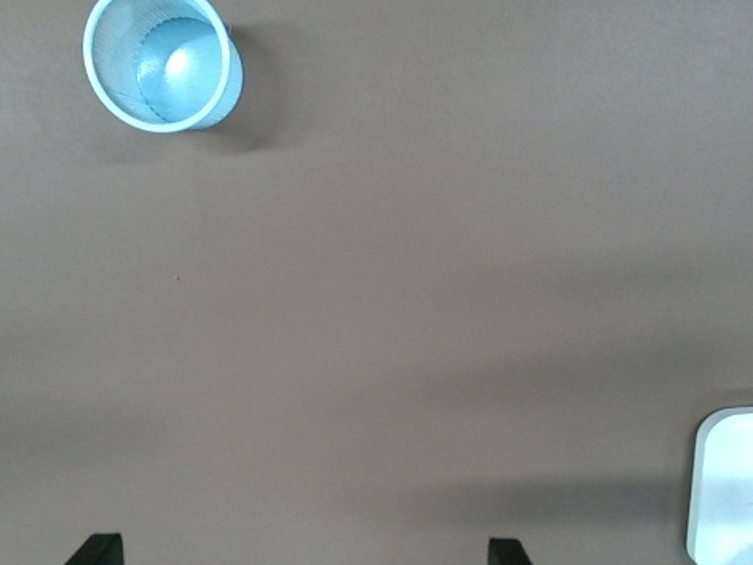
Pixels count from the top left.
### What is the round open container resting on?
The container is on a plain grey-brown surface.

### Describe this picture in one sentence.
A light blue mesh cup stands on a plain grey-brown surface, with part of a white rounded object at the lower right and two dark gripper tips at the bottom edge.

### Check the distance from my fingertips to the blue cup at (x=163, y=56). Report lengths in cm. Return JSON.
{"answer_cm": 42}

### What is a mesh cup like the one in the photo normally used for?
Holding pens and pencils

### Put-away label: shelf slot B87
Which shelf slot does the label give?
The label gives shelf slot B87.

